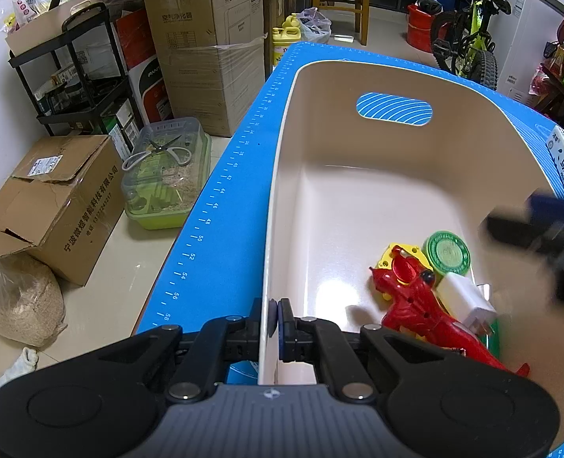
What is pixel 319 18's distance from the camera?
4.696ft

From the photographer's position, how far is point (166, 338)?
8.1 centimetres

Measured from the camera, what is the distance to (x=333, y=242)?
26.3 cm

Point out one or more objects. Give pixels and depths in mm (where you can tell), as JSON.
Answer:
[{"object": "red toy", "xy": [418, 309], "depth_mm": 182}, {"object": "black shelf", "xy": [75, 76]}, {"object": "white charger", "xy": [465, 299], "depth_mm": 178}, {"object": "green round lid", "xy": [448, 251], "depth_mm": 230}, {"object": "green hamster cage", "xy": [165, 182], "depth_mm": 730}, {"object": "beige bin", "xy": [351, 198], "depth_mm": 293}]

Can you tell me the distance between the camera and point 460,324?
0.539 ft

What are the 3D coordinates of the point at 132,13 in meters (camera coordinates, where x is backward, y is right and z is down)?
(-0.649, -0.463, -0.683)

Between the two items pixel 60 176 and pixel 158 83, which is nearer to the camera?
pixel 60 176

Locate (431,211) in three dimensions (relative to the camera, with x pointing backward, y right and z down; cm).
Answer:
(-28.5, 16.0, -2.0)

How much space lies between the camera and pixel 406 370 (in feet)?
0.200

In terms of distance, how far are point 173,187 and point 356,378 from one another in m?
0.754

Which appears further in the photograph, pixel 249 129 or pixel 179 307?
pixel 249 129

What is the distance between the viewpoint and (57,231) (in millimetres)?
577

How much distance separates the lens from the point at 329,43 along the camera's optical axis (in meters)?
1.605

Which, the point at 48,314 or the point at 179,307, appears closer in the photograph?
the point at 179,307

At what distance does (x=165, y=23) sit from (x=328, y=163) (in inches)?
31.28

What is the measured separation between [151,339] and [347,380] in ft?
0.191

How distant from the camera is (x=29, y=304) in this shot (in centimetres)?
52.4

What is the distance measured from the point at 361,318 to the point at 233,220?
5.79 inches
